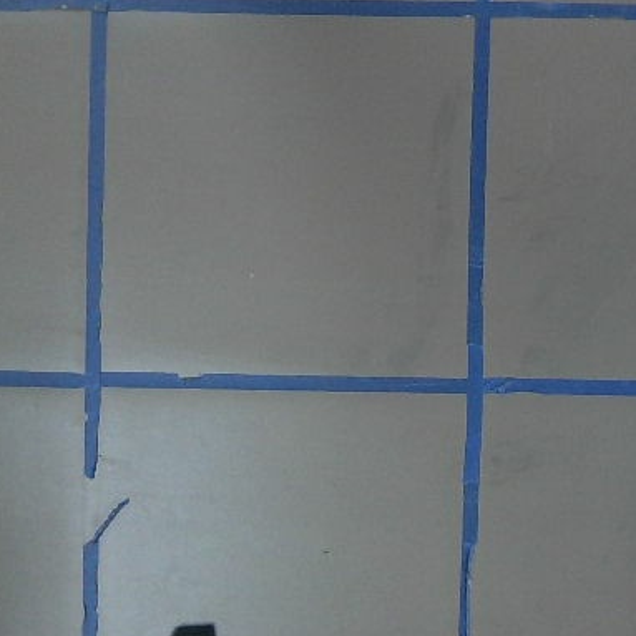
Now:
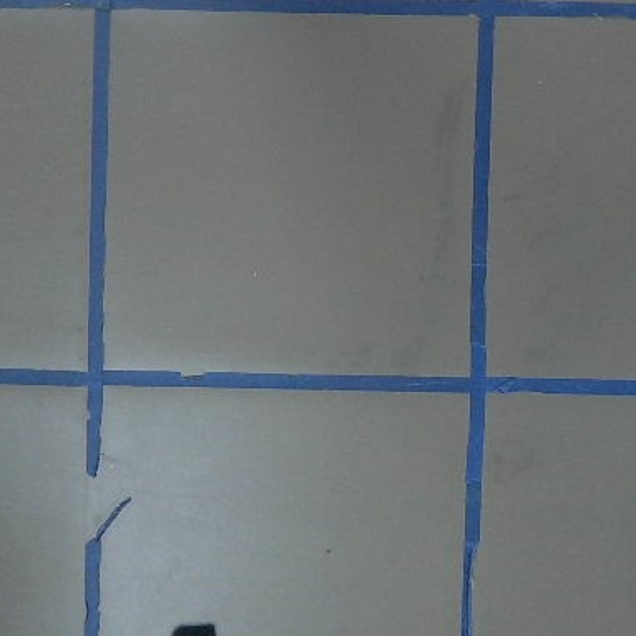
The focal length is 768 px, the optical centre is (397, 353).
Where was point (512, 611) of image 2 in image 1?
[510, 612]
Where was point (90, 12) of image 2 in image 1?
[86, 14]
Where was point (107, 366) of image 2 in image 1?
[104, 367]
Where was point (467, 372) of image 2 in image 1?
[464, 373]
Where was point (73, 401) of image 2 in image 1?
[71, 402]
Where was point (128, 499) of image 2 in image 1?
[126, 500]
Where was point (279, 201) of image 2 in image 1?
[276, 203]
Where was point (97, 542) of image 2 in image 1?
[94, 543]
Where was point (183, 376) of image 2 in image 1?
[181, 377]
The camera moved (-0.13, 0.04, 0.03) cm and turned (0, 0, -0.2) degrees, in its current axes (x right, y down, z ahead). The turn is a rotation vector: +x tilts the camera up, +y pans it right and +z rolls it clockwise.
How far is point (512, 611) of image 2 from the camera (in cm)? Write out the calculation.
Match in image 1: (510, 612)
Lens distortion: small
Corrected for the turn = (510, 612) rotated by (0, 0, 0.2) degrees = (509, 612)
Shift in x = 509 − 512 = -3 px, too small to triangulate
Depth by eye ≈ 49.9 cm
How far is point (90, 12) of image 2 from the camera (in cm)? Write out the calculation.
Match in image 1: (86, 14)
Lens distortion: small
Corrected for the turn = (86, 14) rotated by (0, 0, 0.2) degrees = (87, 13)
Shift in x = 87 − 90 = -3 px, too small to triangulate
Depth by eye ≈ 48.5 cm
